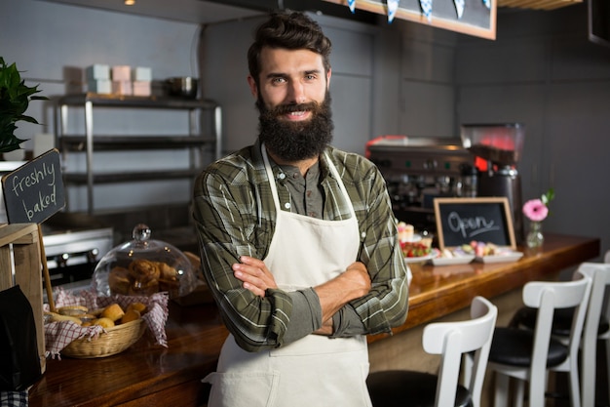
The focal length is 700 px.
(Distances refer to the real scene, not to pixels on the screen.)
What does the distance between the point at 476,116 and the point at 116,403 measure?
5.98 meters

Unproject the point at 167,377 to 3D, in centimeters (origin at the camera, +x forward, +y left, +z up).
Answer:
(182, 36, -45)

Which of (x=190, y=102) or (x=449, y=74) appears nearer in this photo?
(x=190, y=102)

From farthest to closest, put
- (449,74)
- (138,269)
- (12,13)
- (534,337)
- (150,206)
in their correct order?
(449,74) → (150,206) → (12,13) → (534,337) → (138,269)

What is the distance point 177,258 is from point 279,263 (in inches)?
25.5

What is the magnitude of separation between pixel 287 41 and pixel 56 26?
12.7 feet

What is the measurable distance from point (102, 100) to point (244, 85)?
1.24 meters

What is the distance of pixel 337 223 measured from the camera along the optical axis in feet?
6.23

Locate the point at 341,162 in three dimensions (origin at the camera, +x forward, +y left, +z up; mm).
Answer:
(2018, -105, 118)

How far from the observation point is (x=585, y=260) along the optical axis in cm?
399

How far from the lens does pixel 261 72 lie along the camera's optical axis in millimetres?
1881

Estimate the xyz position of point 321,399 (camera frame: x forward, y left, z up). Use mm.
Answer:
(1877, -43, -525)

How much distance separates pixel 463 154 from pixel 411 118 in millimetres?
2649

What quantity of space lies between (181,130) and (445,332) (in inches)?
176

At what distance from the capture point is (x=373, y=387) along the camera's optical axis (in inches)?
91.7

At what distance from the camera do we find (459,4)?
3084 mm

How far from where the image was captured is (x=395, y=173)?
4.49 metres

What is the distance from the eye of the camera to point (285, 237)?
6.10 feet

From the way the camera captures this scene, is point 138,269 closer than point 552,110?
Yes

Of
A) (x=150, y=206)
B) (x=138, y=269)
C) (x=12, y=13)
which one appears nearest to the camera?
(x=138, y=269)

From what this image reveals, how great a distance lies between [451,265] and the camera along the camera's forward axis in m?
3.22

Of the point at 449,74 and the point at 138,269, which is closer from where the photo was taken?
the point at 138,269

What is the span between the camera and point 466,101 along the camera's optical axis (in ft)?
23.6
